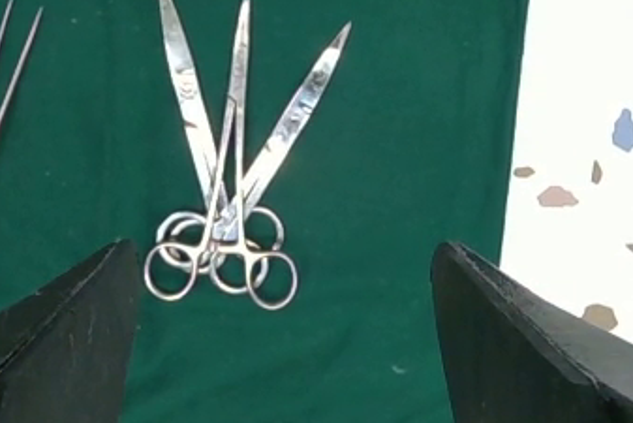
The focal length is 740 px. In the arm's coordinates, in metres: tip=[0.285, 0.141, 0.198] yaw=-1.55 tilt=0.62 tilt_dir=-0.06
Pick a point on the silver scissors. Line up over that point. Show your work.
Silver scissors: at (198, 258)
Where the gripper would land: (262, 105)
Gap right in the image ≈ -0.030 m
Gap up in the image ≈ -0.071 m
Image right, in the arm's axes = (cos(yaw), sin(yaw)) = (cos(-1.55), sin(-1.55)) = (0.021, -1.000)
Image up, in the arm's axes = (-sin(yaw), cos(yaw)) = (1.000, 0.021)
Move = gap right × image right + gap up × image up = -0.030 × (0.021, -1.000) + (-0.071) × (1.000, 0.021) = (-0.072, 0.029) m
Goal = tip + move = (0.285, 0.141) + (-0.072, 0.029) = (0.213, 0.170) m
Distance to move = √((-0.072)² + 0.029²) = 0.078 m
Lined up already (within 0.02 m)? 0.078 ≥ 0.02, so no
